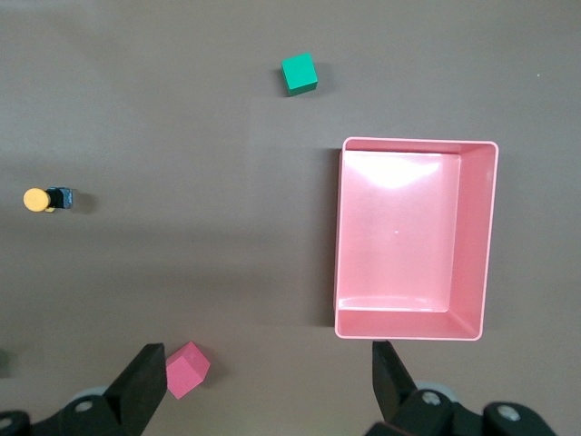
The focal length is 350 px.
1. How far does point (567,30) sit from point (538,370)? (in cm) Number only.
62.9
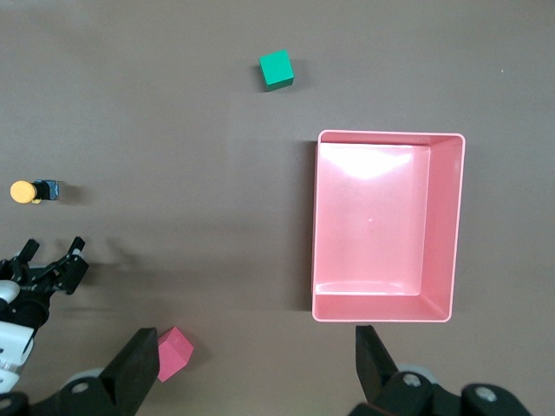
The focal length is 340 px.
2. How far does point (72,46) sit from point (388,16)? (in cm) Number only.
58.3
